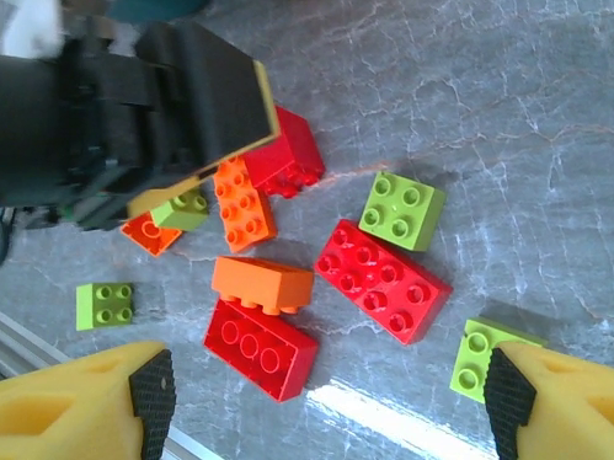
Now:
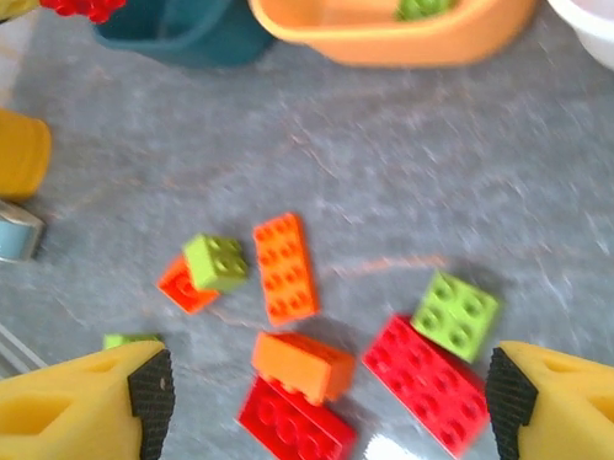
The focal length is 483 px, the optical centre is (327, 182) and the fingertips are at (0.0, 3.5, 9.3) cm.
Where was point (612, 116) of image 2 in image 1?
out of view
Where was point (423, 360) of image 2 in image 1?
[370, 258]
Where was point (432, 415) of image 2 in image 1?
[381, 308]
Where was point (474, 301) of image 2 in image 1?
[413, 190]
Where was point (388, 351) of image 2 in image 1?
[337, 255]
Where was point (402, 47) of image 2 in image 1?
out of view
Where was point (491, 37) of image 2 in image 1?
out of view
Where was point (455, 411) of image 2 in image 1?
[402, 300]
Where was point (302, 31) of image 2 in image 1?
out of view
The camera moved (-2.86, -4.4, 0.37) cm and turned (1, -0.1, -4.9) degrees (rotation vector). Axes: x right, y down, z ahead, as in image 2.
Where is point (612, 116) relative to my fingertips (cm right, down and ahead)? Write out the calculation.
In image 1: out of view, so can't triangulate
Estimated depth ≈ 23.0 cm
Right of the camera = (x - centre x) × depth / focal length = (612 - 327) × 23.0 / 483 = 13.6 cm
Down from the camera = (y - centre y) × depth / focal length = (116 - 182) × 23.0 / 483 = -3.1 cm
From the fingertips = (right, down, depth) - fingertips = (13.6, -3.1, 23.0) - (0.0, 3.5, 9.3) = (13.6, -6.6, 13.7) cm
Is that point where the fingertips would close? no
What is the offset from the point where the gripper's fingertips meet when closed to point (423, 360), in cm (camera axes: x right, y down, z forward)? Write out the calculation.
In image 1: (370, 258)
Lens distortion: small
Corrected for the turn = (370, 258) rotated by (-1, 0.1, 4.9) degrees = (364, 270)
Disparity in y = 270 - 360 = -90 px
Pixels from centre = 270 - 182 = 88 px
Depth = (focal length × move down - pixels from centre × move ahead) / disparity = (483 × (-4.4) - 88 × 0.37) / (-90) = (-2125.2 - 32.56) / (-90) = -2157.76 / (-90) = 24.0 cm
Right of the camera = (x - centre x) × depth / focal length = (423 - 327) × 24.0 / 483 = 4.8 cm
Down from the camera = (y - centre y) × depth / focal length = (360 - 182) × 24.0 / 483 = 8.8 cm
From the fingertips = (right, down, depth) - fingertips = (4.8, 8.8, 24.0) - (0.0, 3.5, 9.3) = (4.8, 5.3, 14.7) cm
Is that point where the fingertips would close? no
